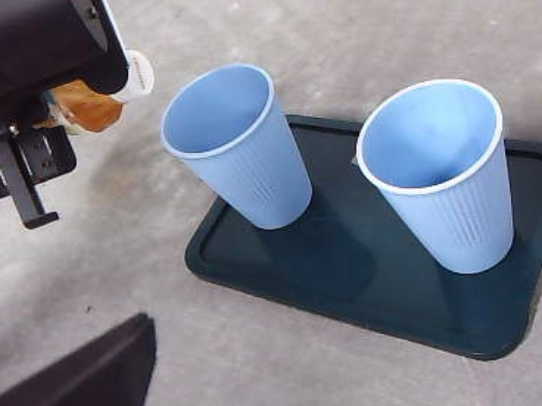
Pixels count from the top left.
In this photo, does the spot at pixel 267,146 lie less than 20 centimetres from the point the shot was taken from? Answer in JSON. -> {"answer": false}
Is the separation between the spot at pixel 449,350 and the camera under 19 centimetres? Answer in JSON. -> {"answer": false}
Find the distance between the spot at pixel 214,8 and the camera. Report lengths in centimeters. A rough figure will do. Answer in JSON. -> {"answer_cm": 73}
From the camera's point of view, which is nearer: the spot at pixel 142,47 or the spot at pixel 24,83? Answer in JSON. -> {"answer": "spot at pixel 24,83"}
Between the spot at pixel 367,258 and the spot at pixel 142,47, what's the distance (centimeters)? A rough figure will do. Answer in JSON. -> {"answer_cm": 41}
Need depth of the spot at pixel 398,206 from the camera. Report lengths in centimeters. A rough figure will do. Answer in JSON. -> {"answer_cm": 36}
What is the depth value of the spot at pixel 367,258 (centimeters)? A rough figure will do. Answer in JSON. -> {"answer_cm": 45}
